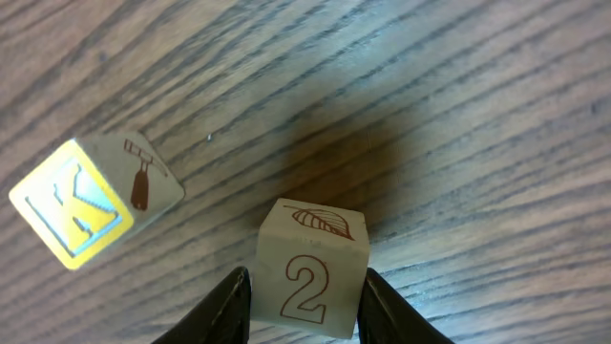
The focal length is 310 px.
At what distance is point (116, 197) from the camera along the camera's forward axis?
0.281 feet

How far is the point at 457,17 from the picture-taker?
95mm

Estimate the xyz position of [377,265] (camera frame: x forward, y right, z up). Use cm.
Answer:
(11.3, 2.7, -3.4)

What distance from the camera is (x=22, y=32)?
4.40 inches

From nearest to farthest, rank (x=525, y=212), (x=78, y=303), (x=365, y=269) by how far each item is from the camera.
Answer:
(x=365, y=269), (x=525, y=212), (x=78, y=303)

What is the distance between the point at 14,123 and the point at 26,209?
2.06 inches

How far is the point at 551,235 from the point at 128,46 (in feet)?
0.53

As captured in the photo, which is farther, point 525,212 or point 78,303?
point 78,303

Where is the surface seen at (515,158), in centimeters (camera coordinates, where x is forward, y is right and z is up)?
(10.1, 7.0, 0.4)

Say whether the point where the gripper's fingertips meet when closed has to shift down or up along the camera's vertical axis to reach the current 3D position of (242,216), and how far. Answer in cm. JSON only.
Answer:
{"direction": "up", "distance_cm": 1.8}

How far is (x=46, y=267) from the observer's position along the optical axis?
12.9 centimetres

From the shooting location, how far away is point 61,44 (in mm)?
111

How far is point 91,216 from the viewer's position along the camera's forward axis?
87 mm

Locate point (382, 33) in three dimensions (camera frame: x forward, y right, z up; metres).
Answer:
(0.098, 0.025, 0.044)

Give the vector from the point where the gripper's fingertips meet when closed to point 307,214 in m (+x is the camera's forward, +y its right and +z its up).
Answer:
(0.004, 0.002, 0.021)

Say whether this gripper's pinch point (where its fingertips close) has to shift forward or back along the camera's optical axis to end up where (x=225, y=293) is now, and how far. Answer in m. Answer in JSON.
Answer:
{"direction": "back", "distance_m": 0.021}

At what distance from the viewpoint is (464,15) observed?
0.10 m

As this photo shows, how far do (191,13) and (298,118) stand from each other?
51 mm

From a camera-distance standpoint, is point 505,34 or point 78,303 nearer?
point 505,34

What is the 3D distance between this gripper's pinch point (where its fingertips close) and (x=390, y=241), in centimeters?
3.7

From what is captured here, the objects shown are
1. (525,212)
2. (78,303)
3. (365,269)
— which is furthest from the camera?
(78,303)

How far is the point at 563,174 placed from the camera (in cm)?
10.0

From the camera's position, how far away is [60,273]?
0.424 feet

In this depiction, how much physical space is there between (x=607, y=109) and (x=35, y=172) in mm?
171

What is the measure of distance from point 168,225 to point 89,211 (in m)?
0.04

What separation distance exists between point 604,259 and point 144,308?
171 mm
